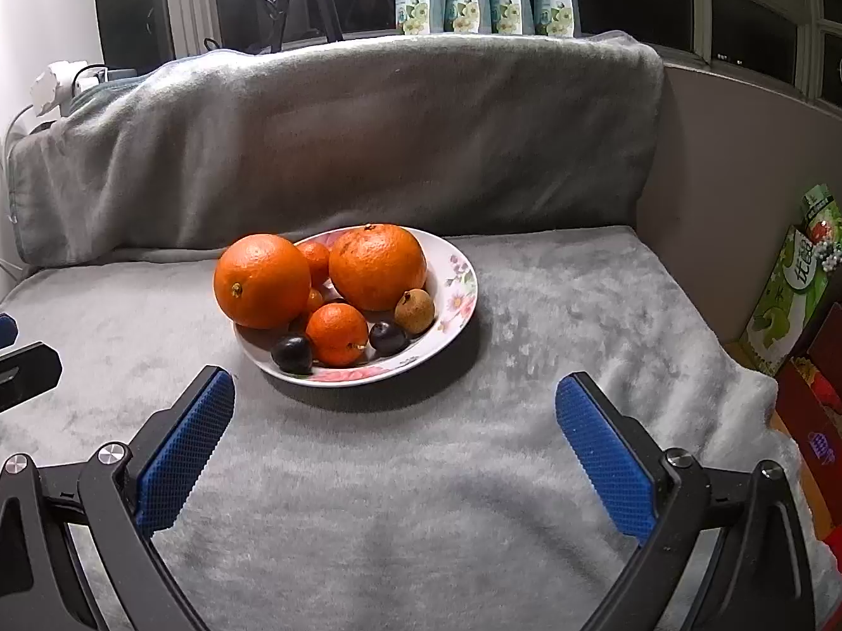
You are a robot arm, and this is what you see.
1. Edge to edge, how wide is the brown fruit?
2.7 centimeters
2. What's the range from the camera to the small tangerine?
23.8 centimeters
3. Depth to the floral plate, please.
25.6 centimeters
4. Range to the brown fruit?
25.6 centimeters
